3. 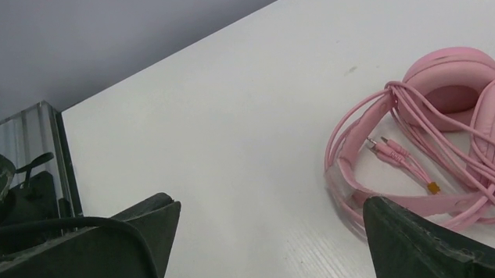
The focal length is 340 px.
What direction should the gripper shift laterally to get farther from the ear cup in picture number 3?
left
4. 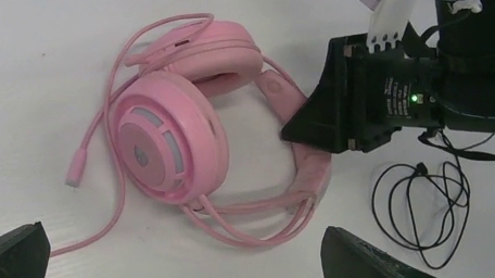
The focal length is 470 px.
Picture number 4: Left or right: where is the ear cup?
left
